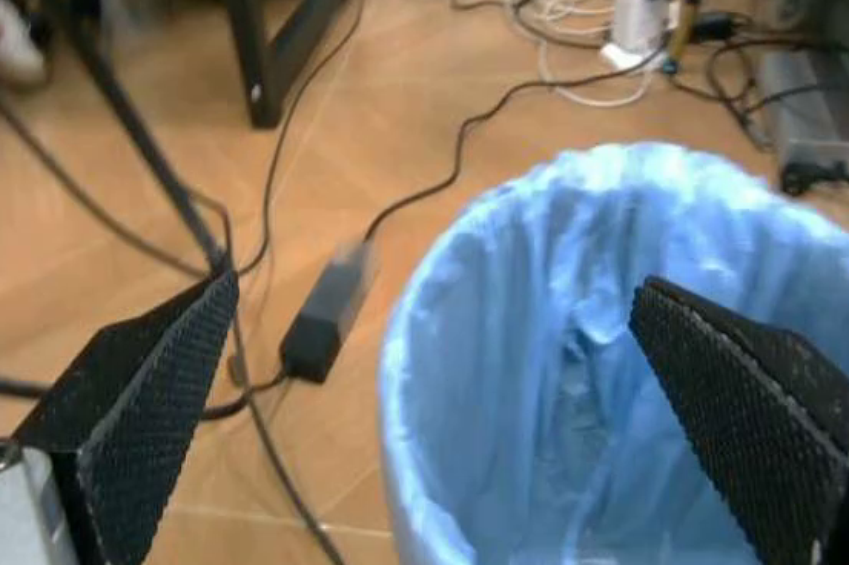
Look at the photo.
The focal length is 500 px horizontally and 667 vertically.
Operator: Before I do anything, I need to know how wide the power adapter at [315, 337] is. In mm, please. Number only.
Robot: 58
